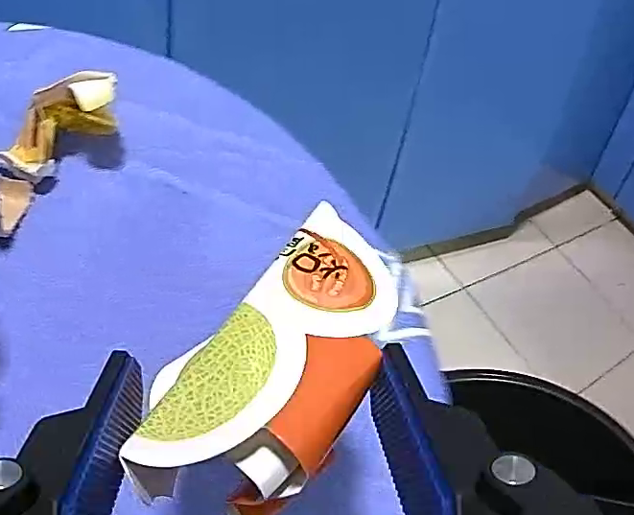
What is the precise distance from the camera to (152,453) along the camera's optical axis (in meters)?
0.099

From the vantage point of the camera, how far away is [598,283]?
1.201 meters

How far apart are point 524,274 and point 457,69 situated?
51.6 centimetres

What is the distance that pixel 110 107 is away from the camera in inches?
12.27

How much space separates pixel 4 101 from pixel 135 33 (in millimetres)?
279

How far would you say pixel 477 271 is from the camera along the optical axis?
1160mm

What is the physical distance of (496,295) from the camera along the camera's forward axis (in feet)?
3.691

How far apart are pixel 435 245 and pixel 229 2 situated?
74.5cm

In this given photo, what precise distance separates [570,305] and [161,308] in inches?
42.78

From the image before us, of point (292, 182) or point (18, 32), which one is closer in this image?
point (292, 182)

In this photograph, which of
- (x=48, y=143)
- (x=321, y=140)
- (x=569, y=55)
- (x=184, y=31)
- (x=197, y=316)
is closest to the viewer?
(x=197, y=316)

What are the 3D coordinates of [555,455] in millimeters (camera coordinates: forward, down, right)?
(324, 121, 146)

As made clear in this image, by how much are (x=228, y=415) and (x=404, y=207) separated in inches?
36.88

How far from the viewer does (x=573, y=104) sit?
1.069m

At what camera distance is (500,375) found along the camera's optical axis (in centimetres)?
31.2

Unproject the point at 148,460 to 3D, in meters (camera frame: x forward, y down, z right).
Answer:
(0.098, 0.037, -0.029)

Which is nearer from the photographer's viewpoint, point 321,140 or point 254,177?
point 254,177

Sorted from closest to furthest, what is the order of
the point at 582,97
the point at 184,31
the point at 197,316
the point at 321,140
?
the point at 197,316
the point at 184,31
the point at 321,140
the point at 582,97

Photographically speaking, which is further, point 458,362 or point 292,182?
point 458,362

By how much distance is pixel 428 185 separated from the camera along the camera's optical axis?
1006 mm

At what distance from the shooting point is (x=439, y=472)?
0.270 feet

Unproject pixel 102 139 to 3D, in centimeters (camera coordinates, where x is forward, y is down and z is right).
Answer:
(29.0, -6.1, -11.2)

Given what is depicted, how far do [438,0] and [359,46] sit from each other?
0.133 meters
